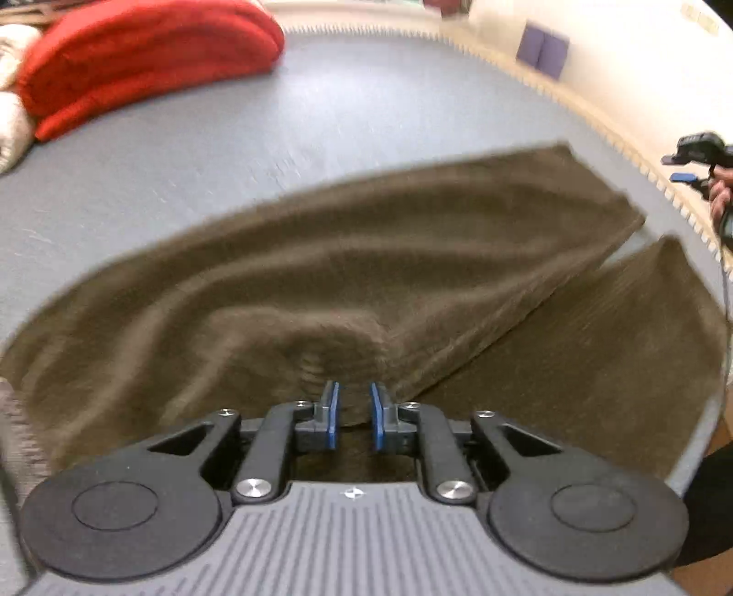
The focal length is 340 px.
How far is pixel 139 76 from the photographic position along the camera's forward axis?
16.89 inches

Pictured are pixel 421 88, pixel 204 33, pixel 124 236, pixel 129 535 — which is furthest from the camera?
pixel 421 88

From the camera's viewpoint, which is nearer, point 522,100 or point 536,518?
point 536,518

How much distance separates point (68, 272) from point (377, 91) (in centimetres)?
57.8

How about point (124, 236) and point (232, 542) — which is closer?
point (232, 542)

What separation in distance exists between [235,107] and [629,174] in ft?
2.70

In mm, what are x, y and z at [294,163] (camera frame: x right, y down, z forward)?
(-75, -168, 379)

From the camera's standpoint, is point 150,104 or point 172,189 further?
point 150,104

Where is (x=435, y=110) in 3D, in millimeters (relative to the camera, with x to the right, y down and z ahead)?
(141, -343, 522)

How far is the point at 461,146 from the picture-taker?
0.45 metres

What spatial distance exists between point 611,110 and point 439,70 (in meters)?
0.79

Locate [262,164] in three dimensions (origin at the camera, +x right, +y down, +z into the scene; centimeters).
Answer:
(-11.4, -16.8, 37.4)

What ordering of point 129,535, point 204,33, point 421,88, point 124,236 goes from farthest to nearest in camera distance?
point 421,88 > point 204,33 > point 124,236 > point 129,535

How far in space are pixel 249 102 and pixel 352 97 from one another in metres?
0.18

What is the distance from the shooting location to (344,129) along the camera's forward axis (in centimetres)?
44.1

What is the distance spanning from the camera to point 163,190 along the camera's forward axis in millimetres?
334

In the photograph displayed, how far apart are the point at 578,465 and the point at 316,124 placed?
0.50 metres

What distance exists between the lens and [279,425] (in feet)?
0.29

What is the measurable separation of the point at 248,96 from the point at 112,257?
0.40m

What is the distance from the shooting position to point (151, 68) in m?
0.43

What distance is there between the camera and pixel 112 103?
434mm

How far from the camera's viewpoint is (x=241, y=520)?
5.0 centimetres

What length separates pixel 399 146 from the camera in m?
0.43
